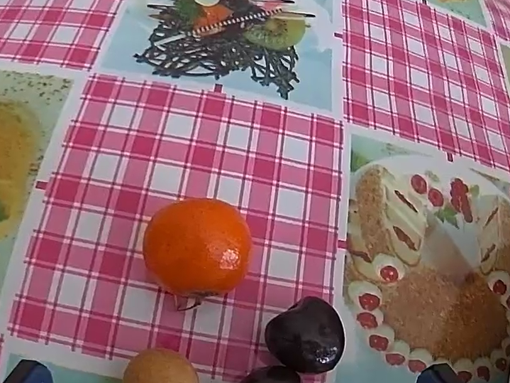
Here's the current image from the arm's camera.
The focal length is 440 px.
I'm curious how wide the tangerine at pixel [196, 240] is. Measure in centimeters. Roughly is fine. That'd be about 3 centimeters.
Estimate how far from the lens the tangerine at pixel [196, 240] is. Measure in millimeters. About 135 millimeters from the camera.
